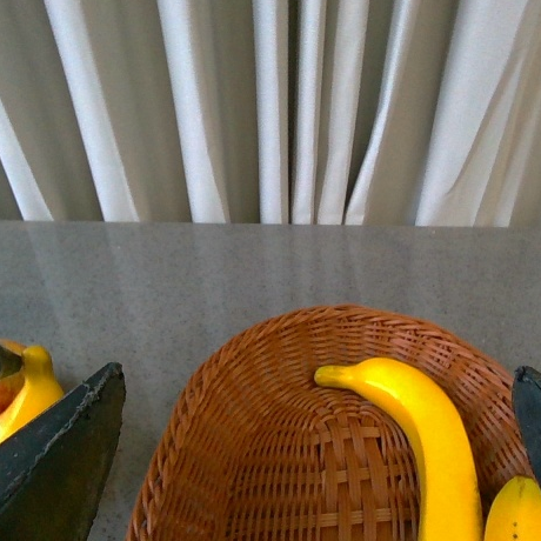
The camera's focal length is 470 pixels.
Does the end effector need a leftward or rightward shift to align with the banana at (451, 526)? right
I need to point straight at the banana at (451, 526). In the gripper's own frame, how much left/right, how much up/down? 8.5 cm to the right; 17.5 cm down
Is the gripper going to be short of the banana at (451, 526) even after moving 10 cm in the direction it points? nope
